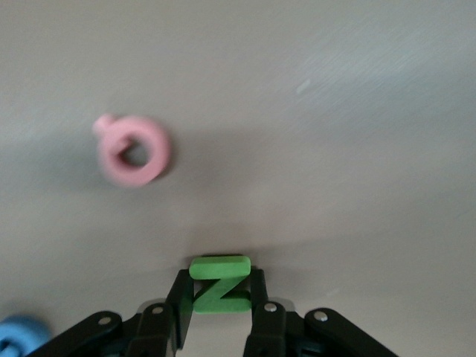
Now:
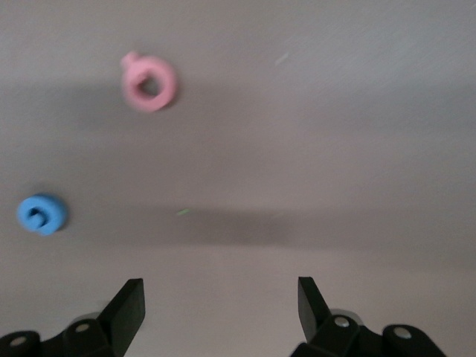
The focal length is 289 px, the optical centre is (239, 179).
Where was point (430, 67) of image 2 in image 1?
out of view
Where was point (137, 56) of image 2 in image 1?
[113, 119]
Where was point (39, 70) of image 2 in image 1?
out of view
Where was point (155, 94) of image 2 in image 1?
[144, 161]
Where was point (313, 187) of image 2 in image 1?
[376, 245]
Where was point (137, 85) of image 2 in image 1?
[119, 155]
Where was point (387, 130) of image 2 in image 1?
[463, 152]
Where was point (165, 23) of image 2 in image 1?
[143, 70]
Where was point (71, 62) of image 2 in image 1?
[31, 141]
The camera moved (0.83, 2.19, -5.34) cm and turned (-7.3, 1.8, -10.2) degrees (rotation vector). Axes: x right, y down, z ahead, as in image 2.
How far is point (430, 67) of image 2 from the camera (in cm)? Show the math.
Same point in image 1: out of view, so can't triangulate
Estimated depth: about 18.5 cm
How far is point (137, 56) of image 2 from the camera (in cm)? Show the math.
Same point in image 1: (113, 119)
Lens distortion: small
Corrected for the turn = (113, 119) rotated by (7.3, -1.8, 10.2) degrees = (113, 55)
Disparity in x = 113 - 137 = -24 px
Pixels from centre = 113 - 239 = -126 px
Depth = (focal length * move right - pixels from centre * move ahead) / disparity = (289 * 0.83 - (-126) * (-5.34)) / (-24) = (239.87 - 672.84) / (-24) = -432.97 / (-24) = 18.0 cm
